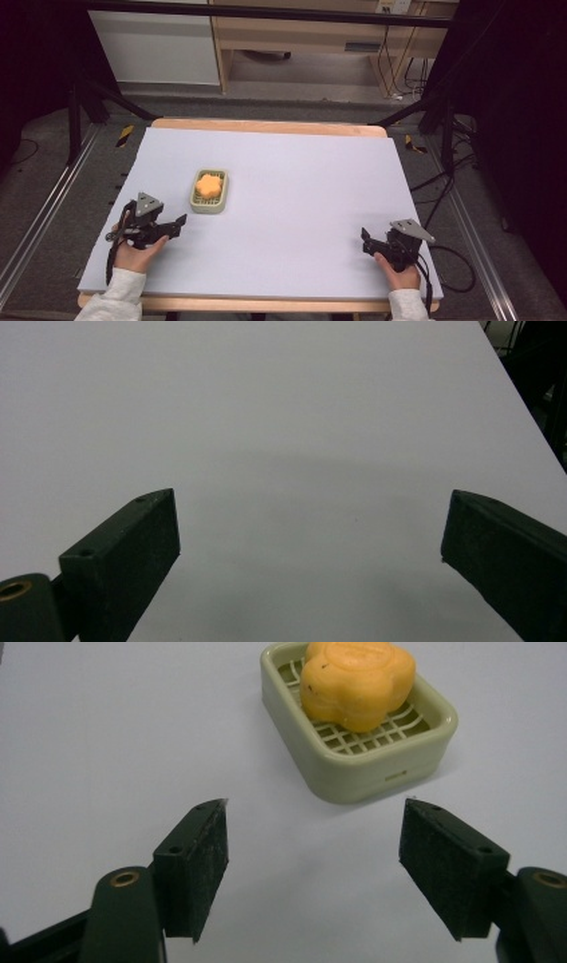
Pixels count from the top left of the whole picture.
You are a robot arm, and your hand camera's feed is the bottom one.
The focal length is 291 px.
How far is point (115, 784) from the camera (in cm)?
18.0
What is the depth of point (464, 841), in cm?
7.2
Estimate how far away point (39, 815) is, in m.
0.169
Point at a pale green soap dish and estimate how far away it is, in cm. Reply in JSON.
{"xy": [373, 765], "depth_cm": 14.5}
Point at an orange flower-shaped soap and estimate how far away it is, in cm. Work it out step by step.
Position in the image: (357, 680)
Edge pixels: (300, 687), (411, 687)
Apparent size = 411 - 300 = 111 px
True size ~ 6.1 cm
Distance = focal length * true size / apparent size = 291 * 6.1 / 111 = 16.0 cm
